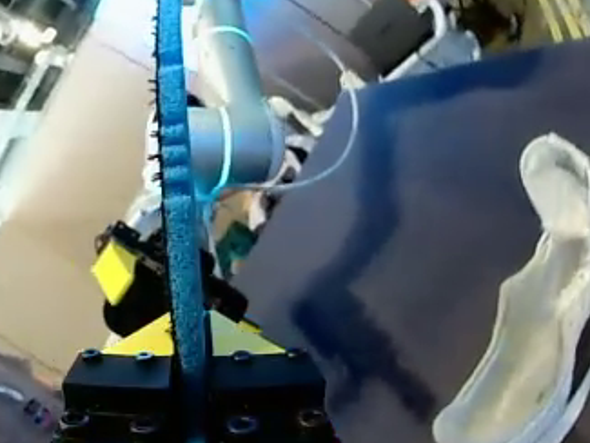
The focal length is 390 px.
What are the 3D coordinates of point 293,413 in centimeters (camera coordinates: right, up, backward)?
(0.2, -4.3, -7.9)

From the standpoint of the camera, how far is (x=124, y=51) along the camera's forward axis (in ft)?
6.503

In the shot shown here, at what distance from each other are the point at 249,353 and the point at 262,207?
5.841ft

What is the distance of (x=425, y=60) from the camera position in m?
1.426

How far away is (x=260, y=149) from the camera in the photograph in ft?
1.614

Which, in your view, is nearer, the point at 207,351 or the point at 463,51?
the point at 207,351

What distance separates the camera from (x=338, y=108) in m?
1.055

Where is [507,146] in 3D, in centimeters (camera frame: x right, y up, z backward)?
(28.5, 8.4, -44.4)

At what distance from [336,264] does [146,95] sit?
1954 millimetres

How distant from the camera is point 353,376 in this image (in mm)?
487

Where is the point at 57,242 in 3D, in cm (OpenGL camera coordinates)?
(-164.9, -19.3, -233.4)

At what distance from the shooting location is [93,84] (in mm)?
2036

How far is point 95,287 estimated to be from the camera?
2.439 metres

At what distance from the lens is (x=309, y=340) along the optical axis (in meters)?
0.616

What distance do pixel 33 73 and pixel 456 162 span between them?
6.588 meters

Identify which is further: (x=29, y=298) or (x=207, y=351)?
(x=29, y=298)

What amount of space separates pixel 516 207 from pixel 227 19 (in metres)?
0.497

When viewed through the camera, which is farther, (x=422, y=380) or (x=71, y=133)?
(x=71, y=133)

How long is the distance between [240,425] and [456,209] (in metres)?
0.477

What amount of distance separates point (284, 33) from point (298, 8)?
18.0 centimetres

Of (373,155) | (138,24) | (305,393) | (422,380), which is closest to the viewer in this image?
(305,393)

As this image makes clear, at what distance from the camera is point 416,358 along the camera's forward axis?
0.419 m

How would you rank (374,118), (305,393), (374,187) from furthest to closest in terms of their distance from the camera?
1. (374,118)
2. (374,187)
3. (305,393)
